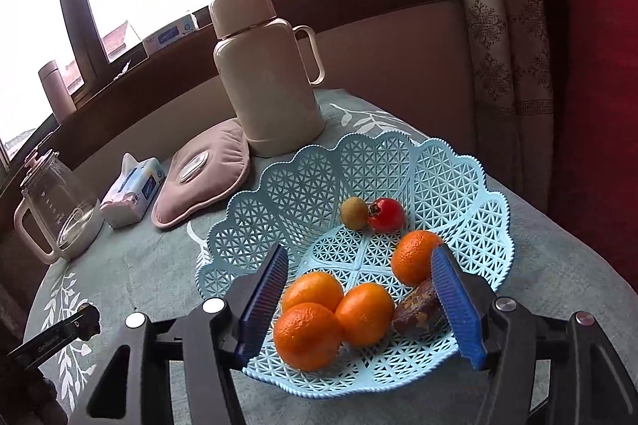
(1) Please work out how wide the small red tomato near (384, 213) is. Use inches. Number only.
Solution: 1.1
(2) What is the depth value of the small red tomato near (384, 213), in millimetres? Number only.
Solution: 224
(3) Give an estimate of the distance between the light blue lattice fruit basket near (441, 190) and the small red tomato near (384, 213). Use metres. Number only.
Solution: 0.050
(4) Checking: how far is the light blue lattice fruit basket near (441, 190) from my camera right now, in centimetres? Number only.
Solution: 22.3
